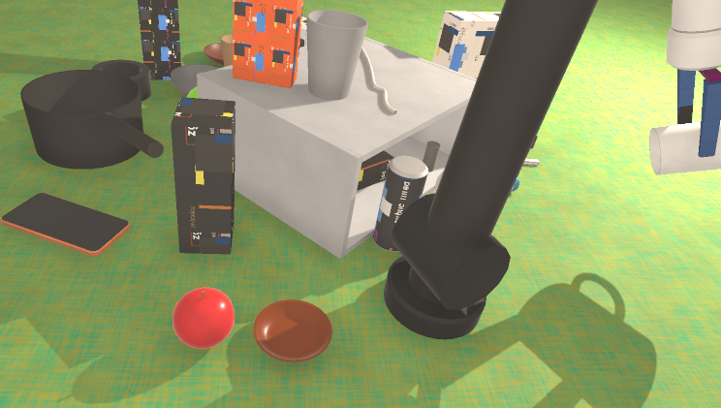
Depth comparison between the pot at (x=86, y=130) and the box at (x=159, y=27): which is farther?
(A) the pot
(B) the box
B
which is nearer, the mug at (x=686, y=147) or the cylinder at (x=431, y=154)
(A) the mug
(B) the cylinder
A
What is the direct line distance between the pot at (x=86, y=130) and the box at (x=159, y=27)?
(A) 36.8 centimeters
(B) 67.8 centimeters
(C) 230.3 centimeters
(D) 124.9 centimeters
A
